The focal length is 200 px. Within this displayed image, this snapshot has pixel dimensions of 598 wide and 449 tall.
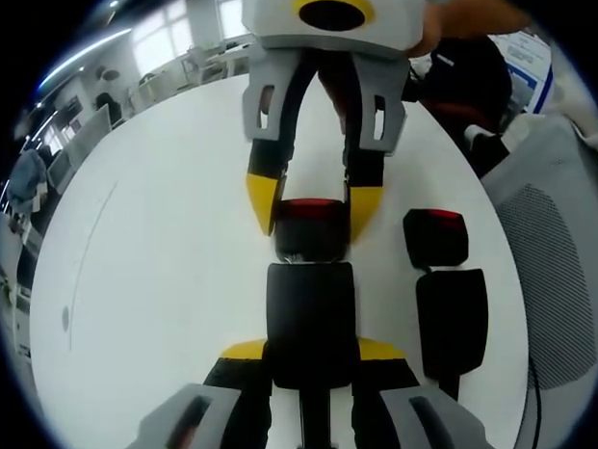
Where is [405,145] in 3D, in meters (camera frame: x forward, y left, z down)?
(0.223, -0.134, -0.103)

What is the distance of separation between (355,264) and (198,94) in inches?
21.87

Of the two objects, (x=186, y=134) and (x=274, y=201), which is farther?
(x=186, y=134)

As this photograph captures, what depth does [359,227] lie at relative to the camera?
0.139 meters

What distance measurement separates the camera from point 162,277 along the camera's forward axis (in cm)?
14.9

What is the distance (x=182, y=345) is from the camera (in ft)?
0.386

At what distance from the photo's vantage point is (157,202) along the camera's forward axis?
0.199 m

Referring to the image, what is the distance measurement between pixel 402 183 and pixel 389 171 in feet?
0.062

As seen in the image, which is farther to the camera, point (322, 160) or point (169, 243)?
point (322, 160)

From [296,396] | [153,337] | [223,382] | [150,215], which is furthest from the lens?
[150,215]

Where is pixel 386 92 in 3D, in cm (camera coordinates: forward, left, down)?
(9.3, -4.9, -7.9)

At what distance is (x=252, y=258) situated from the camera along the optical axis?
153mm

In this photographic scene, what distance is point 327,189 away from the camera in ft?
0.610

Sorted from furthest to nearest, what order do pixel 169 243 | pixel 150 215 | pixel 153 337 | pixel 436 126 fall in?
1. pixel 436 126
2. pixel 150 215
3. pixel 169 243
4. pixel 153 337

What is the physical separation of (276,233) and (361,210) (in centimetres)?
5.9

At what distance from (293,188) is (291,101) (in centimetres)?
8.7

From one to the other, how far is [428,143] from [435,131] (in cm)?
5.6

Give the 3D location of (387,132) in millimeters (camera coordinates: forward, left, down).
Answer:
(107, -52, -57)

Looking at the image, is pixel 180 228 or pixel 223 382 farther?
pixel 180 228

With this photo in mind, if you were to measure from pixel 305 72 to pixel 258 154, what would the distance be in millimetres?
63

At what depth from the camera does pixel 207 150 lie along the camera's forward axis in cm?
24.0

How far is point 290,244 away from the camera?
0.135 metres

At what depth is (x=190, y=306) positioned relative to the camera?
0.135 m
